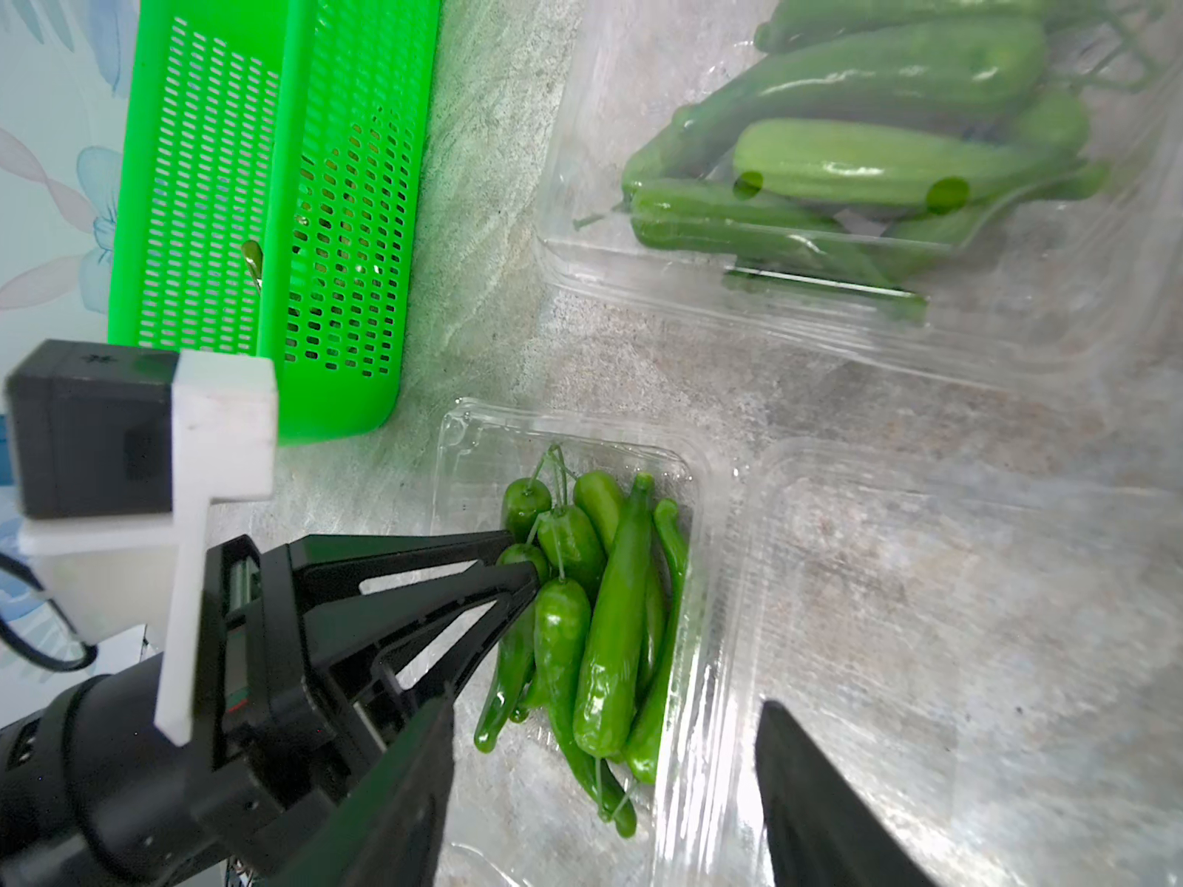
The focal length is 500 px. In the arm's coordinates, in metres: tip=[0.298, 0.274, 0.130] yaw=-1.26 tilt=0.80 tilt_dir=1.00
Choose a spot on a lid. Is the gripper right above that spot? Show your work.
Lid: at (1059, 663)
Going straight down, the gripper lands at: (780, 617)
Offset right in the image ≈ 0.082 m
Offset up in the image ≈ -0.004 m
Image right, in the arm's axes = (cos(yaw), sin(yaw)) = (cos(-1.26), sin(-1.26)) = (0.306, -0.952)
Image up, in the arm's axes = (-sin(yaw), cos(yaw)) = (0.952, 0.306)
Move = offset right · image right + offset up · image up = 0.082 · (0.306, -0.952) + (-0.004) · (0.952, 0.306) = (0.021, -0.079) m
Goal = tip + move = (0.298, 0.274) + (0.021, -0.079) = (0.319, 0.195) m
Length of the move = √(0.021² + (-0.079)²) = 0.082 m
Lined up (within 0.02 m)? 0.082 ≥ 0.02, so no
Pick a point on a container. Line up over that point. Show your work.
Container: at (1039, 290)
Going straight down, the gripper lands at: (780, 617)
Offset right in the image ≈ 0.085 m
Offset up in the image ≈ 0.103 m
Image right, in the arm's axes = (cos(yaw), sin(yaw)) = (cos(-1.26), sin(-1.26)) = (0.306, -0.952)
Image up, in the arm's axes = (-sin(yaw), cos(yaw)) = (0.952, 0.306)
Move = offset right · image right + offset up · image up = 0.085 · (0.306, -0.952) + 0.103 · (0.952, 0.306) = (0.124, -0.049) m
Goal = tip + move = (0.298, 0.274) + (0.124, -0.049) = (0.422, 0.225) m
Length of the move = √(0.124² + (-0.049)²) = 0.133 m
Lined up already (within 0.02 m)? 0.133 ≥ 0.02, so no
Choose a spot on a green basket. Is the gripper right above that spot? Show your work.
Green basket: at (305, 127)
Going straight down, the gripper lands at: (780, 617)
Offset right in the image ≈ -0.200 m
Offset up in the image ≈ 0.213 m
Image right, in the arm's axes = (cos(yaw), sin(yaw)) = (cos(-1.26), sin(-1.26)) = (0.306, -0.952)
Image up, in the arm's axes = (-sin(yaw), cos(yaw)) = (0.952, 0.306)
Move = offset right · image right + offset up · image up = -0.200 · (0.306, -0.952) + 0.213 · (0.952, 0.306) = (0.142, 0.256) m
Goal = tip + move = (0.298, 0.274) + (0.142, 0.256) = (0.440, 0.530) m
Length of the move = √(0.142² + 0.256²) = 0.293 m
Lined up (within 0.02 m)? 0.293 ≥ 0.02, so no
